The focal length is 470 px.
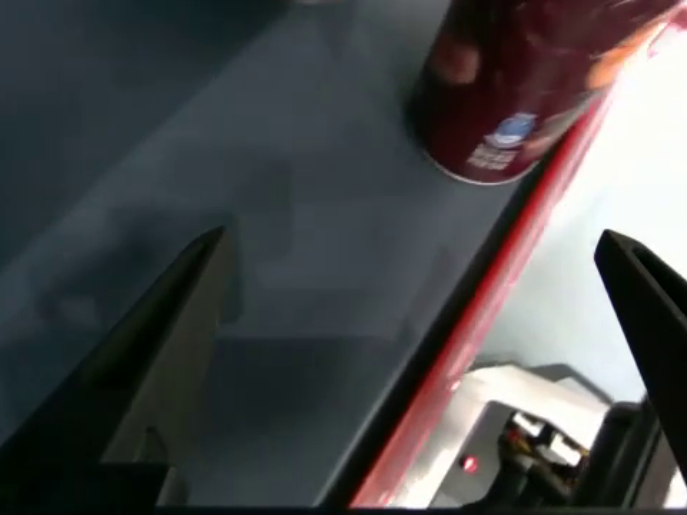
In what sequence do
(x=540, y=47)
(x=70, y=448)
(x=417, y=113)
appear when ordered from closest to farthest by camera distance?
(x=70, y=448)
(x=540, y=47)
(x=417, y=113)

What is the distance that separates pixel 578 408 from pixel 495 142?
99.3cm

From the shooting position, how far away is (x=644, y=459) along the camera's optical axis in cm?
35.6

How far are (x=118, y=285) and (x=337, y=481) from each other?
10.3 cm

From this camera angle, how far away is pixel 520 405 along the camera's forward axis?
965mm

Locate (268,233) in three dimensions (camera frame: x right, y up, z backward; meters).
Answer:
(-0.029, 0.009, -0.185)

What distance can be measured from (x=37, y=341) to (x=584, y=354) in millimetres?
1277

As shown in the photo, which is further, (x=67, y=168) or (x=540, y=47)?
(x=67, y=168)

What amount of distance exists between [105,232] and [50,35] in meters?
0.090

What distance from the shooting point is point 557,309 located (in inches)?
47.54

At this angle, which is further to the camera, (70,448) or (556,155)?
(556,155)

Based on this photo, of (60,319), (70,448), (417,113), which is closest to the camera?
(70,448)

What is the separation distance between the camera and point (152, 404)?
0.270 feet

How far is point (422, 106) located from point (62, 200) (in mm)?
142

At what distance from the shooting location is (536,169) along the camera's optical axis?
212 mm

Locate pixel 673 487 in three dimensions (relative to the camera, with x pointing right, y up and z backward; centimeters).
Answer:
(25.0, -17.4, -33.5)

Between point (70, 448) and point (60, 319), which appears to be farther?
point (60, 319)

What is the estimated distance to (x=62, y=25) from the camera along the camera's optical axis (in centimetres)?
20.4

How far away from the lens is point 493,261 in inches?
7.60

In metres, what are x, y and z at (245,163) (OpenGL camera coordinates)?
(-0.039, 0.037, -0.193)

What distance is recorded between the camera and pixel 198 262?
112 millimetres

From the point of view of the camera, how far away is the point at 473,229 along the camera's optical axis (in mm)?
196

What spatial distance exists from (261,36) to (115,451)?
0.623ft
